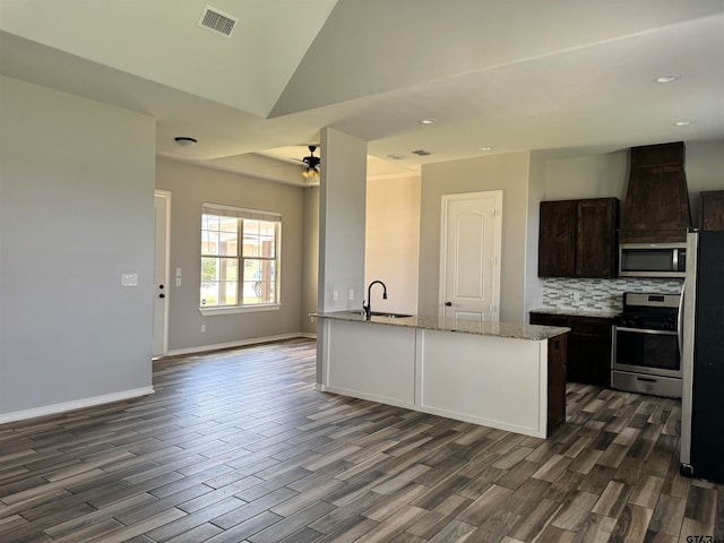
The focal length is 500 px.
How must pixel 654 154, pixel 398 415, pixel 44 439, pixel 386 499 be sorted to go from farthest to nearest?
pixel 654 154 → pixel 398 415 → pixel 44 439 → pixel 386 499

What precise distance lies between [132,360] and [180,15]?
10.3 ft

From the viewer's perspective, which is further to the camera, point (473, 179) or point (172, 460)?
point (473, 179)

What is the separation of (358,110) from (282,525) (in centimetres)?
341

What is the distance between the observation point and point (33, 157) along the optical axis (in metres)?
4.18

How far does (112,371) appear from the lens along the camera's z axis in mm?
4746

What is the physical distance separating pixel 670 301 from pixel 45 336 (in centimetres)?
626

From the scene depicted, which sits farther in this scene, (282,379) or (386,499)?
(282,379)

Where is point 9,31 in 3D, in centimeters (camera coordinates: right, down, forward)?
(-224, -153, 317)

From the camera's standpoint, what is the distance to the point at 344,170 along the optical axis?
17.7 feet

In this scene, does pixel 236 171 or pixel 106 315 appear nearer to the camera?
pixel 106 315

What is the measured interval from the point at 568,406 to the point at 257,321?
5184mm

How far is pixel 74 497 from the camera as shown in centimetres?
280

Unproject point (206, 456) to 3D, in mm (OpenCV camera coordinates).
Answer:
(-1070, 1272, 3434)

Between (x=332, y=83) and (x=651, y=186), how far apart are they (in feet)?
12.3

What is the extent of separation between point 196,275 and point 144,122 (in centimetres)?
300

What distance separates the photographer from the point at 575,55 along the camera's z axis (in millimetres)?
3303

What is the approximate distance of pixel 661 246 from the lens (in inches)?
213

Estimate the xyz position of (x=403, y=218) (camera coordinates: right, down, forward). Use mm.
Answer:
(664, -846, 8031)

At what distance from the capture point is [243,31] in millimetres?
4047

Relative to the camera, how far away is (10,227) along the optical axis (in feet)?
13.3

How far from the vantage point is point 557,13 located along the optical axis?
3.20m

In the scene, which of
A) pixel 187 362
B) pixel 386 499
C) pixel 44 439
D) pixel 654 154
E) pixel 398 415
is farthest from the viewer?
pixel 187 362
